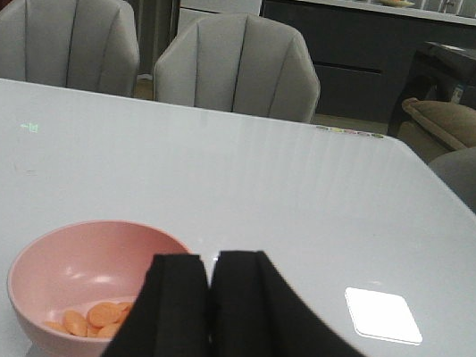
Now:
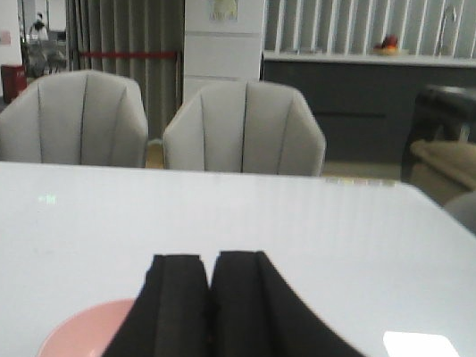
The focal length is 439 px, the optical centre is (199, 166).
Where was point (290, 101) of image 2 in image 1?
[289, 41]
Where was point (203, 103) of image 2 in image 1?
[199, 35]
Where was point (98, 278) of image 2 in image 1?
[79, 201]
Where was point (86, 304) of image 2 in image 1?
[65, 225]
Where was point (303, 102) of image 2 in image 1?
[302, 44]
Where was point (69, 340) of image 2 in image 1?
[45, 256]
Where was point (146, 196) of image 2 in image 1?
[132, 125]
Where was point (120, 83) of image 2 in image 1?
[113, 3]
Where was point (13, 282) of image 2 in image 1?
out of view
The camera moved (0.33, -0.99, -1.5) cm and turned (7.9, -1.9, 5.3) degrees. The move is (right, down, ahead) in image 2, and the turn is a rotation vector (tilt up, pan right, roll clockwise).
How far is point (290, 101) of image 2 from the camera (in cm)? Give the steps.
Same point in image 1: (289, 41)
Lens distortion: small
Corrected for the turn = (289, 41) rotated by (-7.9, 1.9, -5.3) degrees = (292, 95)
Shift in y = 95 - 101 = -6 px, too small to triangulate
Depth by eye ≈ 135.0 cm
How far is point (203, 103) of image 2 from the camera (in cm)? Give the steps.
Same point in image 1: (199, 35)
Lens distortion: small
Corrected for the turn = (199, 35) rotated by (-7.9, 1.9, -5.3) degrees = (204, 98)
Shift in y = 98 - 103 = -5 px, too small to triangulate
Depth by eye ≈ 137.9 cm
